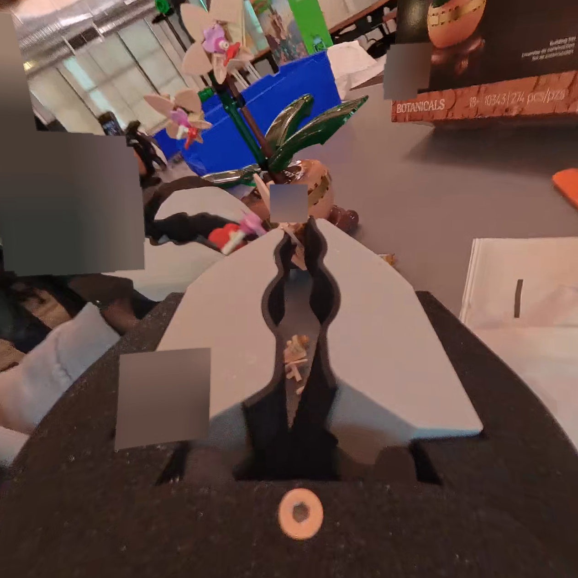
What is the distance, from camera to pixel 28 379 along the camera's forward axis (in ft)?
1.023

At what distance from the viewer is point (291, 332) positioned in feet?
0.847

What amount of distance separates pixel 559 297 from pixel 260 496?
0.455 ft

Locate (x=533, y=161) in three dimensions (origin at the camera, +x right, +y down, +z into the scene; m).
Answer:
(0.180, -0.095, 0.255)

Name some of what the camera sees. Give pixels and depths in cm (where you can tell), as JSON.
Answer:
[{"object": "tan petal", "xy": [294, 246]}, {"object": "built orchid", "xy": [216, 44], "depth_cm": 20.3}]

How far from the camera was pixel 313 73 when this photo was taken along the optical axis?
0.599m

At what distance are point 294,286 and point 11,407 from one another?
0.794 feet

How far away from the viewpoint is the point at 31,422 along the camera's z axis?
0.308 meters

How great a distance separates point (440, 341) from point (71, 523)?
71 millimetres

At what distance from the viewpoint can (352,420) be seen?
0.070 metres

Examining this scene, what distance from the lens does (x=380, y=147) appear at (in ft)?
1.407

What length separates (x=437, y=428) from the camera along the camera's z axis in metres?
0.065

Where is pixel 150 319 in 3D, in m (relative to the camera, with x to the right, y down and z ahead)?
(-0.032, 0.006, 0.087)

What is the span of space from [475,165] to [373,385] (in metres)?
0.289

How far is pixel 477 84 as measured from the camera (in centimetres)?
26.7

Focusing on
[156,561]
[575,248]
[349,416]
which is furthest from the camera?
[575,248]

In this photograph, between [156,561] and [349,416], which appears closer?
[156,561]

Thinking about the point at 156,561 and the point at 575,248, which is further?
the point at 575,248
